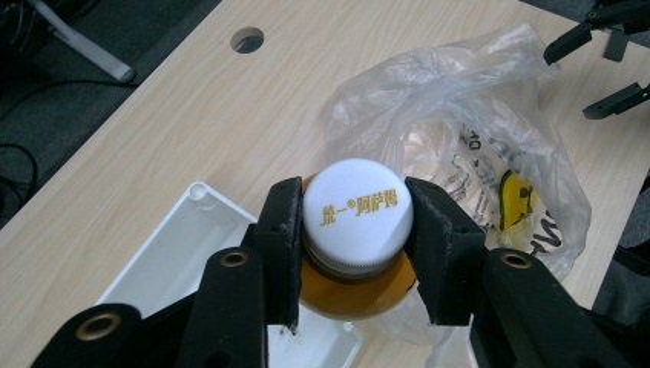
The camera is separated from the point at (503, 29) by 14.8in.
Between the point at (121, 54) and the point at (373, 19), the object deeper in the scene is the point at (121, 54).
The depth at the point at (391, 184) is 3.7in.
Looking through the camera, the point at (359, 304) is about 3.9in away.
The depth of the point at (618, 36) is 16.7in.
The camera sees the point at (377, 29) at a depth of 18.2in.
